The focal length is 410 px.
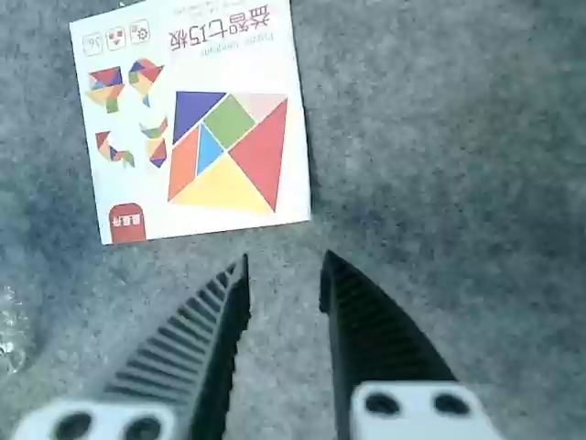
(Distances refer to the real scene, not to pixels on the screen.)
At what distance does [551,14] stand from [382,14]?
57 mm

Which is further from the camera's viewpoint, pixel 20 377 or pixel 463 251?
pixel 20 377

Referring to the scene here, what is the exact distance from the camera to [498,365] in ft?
0.494

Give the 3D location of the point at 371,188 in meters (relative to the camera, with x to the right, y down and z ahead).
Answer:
(0.031, -0.012, 0.161)

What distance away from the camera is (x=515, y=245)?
0.482ft

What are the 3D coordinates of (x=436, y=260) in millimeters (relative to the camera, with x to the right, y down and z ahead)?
(54, 15, 154)

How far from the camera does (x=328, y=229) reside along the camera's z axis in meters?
0.167

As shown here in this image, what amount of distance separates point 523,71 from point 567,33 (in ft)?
0.060

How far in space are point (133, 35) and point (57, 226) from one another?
10.0 centimetres

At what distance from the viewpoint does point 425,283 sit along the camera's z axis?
15.6 cm

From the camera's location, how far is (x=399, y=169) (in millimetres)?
157

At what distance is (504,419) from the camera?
6.02 inches

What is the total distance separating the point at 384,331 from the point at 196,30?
0.144m

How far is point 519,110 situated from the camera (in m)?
0.143

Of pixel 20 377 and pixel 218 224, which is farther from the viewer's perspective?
pixel 20 377

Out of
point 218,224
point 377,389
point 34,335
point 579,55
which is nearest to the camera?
point 377,389

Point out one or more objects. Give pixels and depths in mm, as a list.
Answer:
- printed white paper sheet (193, 120): 177 mm

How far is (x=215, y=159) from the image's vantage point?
17.6 centimetres
